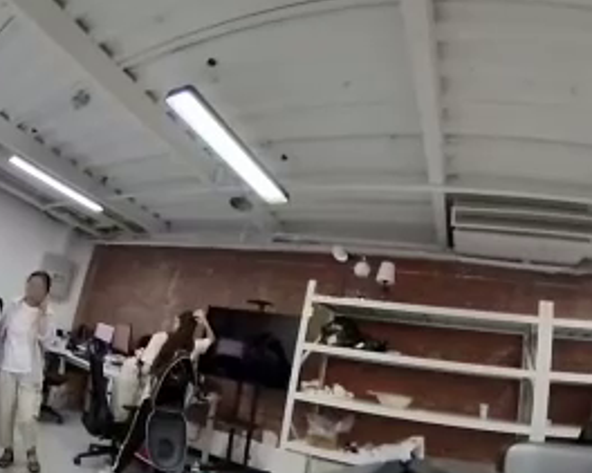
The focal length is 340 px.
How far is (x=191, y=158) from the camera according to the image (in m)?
2.96

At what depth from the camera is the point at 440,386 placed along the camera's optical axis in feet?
8.60

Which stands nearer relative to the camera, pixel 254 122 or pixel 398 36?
pixel 398 36

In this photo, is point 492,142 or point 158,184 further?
point 158,184

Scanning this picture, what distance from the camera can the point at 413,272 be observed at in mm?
3250

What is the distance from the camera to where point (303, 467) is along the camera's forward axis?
9.204 feet

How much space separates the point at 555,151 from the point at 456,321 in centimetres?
155.1

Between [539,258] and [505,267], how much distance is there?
347mm

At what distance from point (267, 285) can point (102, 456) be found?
94.96 inches

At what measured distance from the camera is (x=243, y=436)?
3.13 metres

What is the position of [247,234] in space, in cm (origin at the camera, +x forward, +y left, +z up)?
(430.4, 59.0, 3.2)

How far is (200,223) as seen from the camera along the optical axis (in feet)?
15.88

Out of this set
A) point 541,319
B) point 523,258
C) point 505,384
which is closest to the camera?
point 541,319

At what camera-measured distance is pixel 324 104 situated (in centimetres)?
221.2

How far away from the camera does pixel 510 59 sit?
144.8 centimetres

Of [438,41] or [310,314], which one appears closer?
[438,41]

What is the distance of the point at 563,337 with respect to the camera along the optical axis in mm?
2253

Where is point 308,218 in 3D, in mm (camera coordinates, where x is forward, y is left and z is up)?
(3881, -133, 203)

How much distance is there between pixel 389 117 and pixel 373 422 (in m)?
2.55

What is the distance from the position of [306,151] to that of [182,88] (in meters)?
1.12

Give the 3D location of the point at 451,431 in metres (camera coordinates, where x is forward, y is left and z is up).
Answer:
(2.407, -1.298, -1.701)

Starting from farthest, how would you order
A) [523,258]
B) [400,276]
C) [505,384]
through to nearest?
[400,276]
[523,258]
[505,384]

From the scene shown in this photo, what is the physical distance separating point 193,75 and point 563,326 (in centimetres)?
313.0
